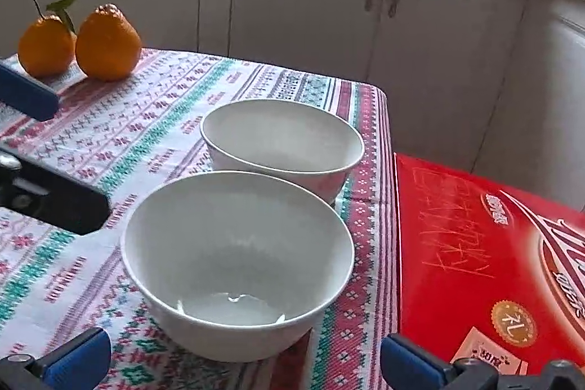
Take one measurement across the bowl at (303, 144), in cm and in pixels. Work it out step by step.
Physical size ≈ 11.0 cm
Edge pixels: (203, 119), (356, 165)
Size in pixels = √((356 - 203)² + (165 - 119)²) = 160 px
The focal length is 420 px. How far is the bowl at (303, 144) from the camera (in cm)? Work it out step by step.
Distance from the camera = focal length × physical size / size in pixels = 420 × 11.0 / 160 = 28.9 cm
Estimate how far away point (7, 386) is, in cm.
7.4
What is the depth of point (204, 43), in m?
1.053
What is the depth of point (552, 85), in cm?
67.3
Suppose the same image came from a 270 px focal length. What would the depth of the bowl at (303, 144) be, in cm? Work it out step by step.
Distance from the camera = focal length × physical size / size in pixels = 270 × 11.0 / 160 = 18.6 cm
